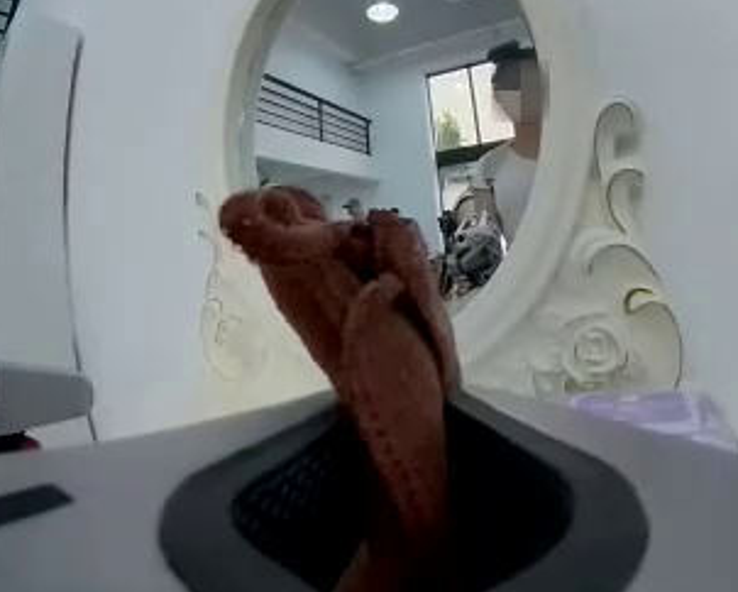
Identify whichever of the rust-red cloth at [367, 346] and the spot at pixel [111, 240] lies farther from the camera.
spot at pixel [111, 240]
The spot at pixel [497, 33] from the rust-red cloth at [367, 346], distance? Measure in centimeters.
37.9
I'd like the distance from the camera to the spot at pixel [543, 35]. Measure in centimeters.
26.2
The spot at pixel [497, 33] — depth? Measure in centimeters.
30.6
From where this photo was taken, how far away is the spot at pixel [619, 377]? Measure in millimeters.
292
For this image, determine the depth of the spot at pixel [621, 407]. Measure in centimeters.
25.4
